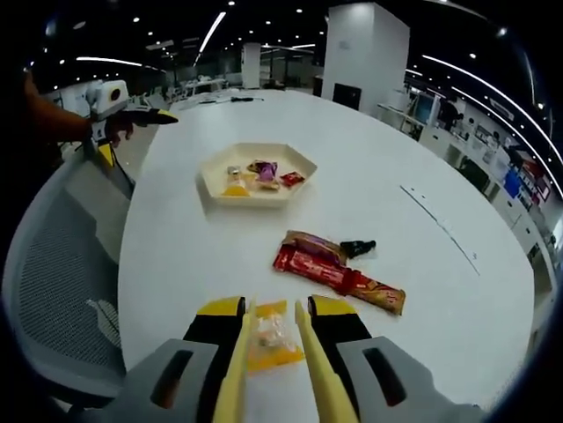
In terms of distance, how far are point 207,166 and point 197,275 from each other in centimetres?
22.0

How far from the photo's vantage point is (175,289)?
18.6 centimetres

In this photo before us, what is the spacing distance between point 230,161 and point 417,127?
3819 millimetres

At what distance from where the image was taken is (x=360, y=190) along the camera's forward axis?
345 millimetres

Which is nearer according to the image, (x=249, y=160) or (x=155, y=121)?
(x=155, y=121)

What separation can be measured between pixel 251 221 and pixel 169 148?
40.6cm

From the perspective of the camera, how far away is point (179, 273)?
0.662 feet

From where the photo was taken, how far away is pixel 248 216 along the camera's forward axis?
0.914ft

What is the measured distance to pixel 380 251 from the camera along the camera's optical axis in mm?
240

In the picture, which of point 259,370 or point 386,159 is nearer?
point 259,370

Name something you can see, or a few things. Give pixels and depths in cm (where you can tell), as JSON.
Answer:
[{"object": "cream hexagonal tray", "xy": [210, 181]}, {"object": "thin pale strip", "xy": [441, 229]}, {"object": "orange-yellow sweet packet", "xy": [272, 342], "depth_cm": 13.6}]

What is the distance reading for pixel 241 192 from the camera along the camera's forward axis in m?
0.281

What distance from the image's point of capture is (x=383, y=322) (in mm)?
165

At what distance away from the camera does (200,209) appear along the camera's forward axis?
285 mm

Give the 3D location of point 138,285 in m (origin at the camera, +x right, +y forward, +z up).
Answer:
(-0.182, 0.180, -0.090)

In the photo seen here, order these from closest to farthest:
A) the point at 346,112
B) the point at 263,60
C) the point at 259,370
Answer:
1. the point at 259,370
2. the point at 346,112
3. the point at 263,60

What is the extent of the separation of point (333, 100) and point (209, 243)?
9.329 ft

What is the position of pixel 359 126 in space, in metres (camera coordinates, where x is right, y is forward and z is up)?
(0.370, 0.718, 0.408)
